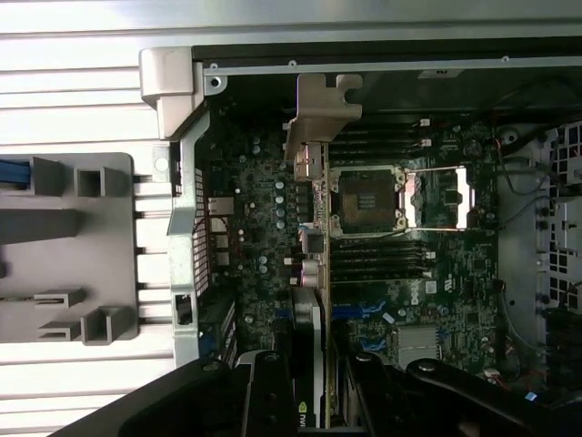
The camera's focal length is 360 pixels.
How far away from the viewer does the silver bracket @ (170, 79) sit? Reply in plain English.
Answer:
The depth is 224 mm.
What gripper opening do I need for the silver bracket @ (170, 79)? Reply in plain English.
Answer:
Something like 40 mm.
